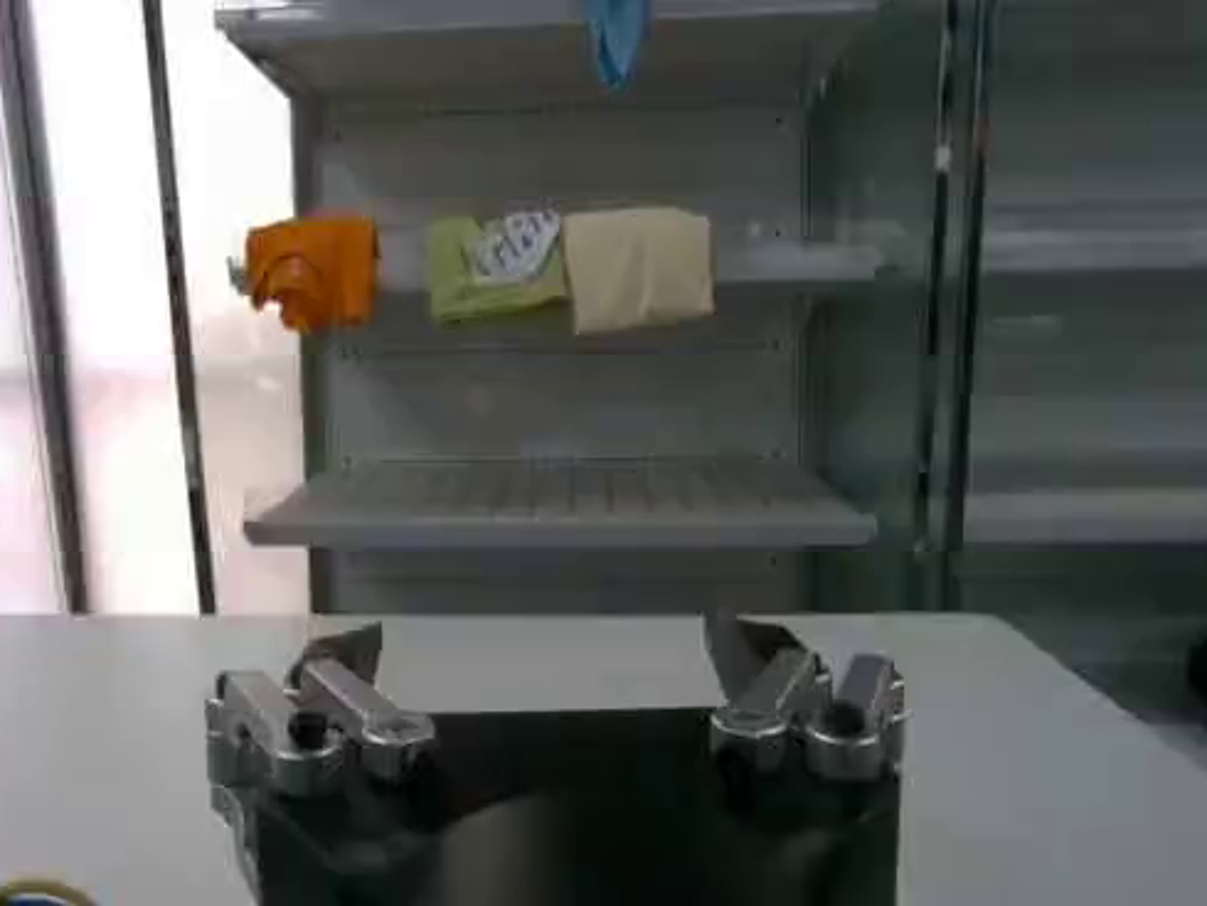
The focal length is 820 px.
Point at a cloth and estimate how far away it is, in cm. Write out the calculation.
Location: (636, 249)
Endpoints: (570, 275), (710, 258)
Size in pixels = √((710 − 570)² + (275 − 258)²) = 141 px
True size ≈ 18.5 cm
Depth = focal length × true size / size in pixels = 820 × 18.5 / 141 = 107.6 cm
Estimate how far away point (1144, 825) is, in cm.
36.0
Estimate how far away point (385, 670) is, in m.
0.539
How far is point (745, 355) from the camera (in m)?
1.450
